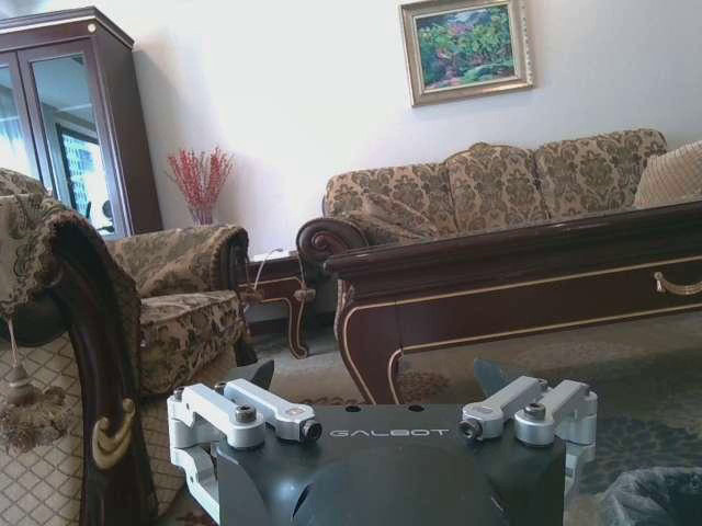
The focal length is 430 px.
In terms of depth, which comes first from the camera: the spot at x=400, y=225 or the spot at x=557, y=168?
Looks like the spot at x=400, y=225.
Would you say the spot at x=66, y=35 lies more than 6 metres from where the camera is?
no
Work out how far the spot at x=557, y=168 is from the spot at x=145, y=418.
It comes to 2.46 metres.
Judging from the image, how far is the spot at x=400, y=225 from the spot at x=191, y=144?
Approximately 1.64 metres.
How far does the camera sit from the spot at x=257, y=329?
I'd say 2.73 metres.
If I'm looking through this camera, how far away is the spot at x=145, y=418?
Roughly 0.84 metres from the viewpoint.
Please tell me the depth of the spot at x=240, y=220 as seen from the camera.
Estimated at 2.81 metres.
